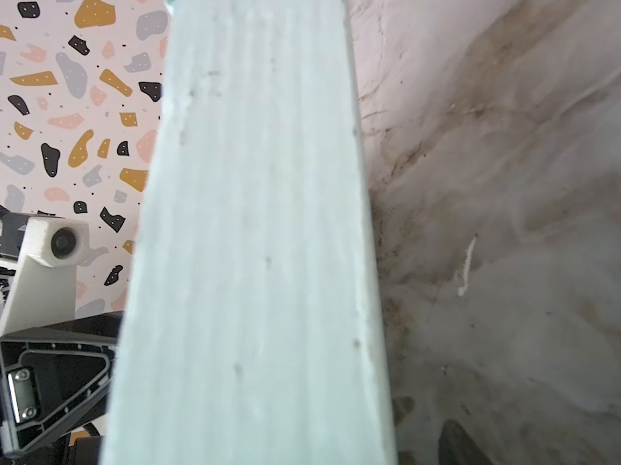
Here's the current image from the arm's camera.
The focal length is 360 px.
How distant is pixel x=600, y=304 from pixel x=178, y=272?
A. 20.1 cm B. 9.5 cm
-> B.
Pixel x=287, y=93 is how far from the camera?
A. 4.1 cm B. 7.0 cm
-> B.
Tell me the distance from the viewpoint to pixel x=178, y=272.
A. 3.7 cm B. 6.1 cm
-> B.
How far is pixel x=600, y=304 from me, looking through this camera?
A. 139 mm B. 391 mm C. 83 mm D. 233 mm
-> C.
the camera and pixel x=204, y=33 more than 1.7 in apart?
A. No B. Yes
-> B.
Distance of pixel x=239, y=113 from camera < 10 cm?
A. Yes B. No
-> A.
